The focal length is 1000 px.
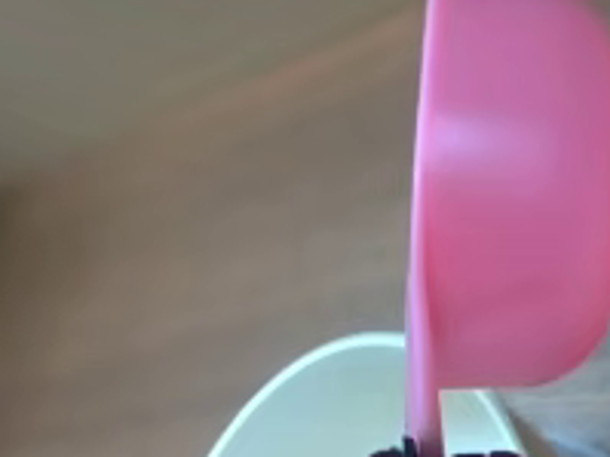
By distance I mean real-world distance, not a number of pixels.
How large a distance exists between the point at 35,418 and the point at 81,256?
0.127 meters

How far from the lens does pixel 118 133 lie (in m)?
0.848

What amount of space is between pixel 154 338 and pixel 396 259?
21.5 centimetres

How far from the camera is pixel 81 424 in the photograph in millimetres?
679

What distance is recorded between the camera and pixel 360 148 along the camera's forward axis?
56.4cm

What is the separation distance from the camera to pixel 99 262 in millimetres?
767

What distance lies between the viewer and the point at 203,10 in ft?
2.114

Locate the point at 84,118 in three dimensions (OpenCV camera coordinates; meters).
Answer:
(-0.174, -0.091, 0.830)

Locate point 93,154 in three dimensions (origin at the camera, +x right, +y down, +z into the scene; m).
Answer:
(-0.174, -0.064, 0.871)

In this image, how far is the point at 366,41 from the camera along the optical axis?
1.990ft

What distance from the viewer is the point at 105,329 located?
71.1 centimetres

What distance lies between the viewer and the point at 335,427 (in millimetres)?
352

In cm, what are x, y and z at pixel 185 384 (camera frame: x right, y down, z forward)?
(-6.6, 8.9, 60.4)

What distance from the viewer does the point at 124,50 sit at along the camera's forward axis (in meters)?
0.715
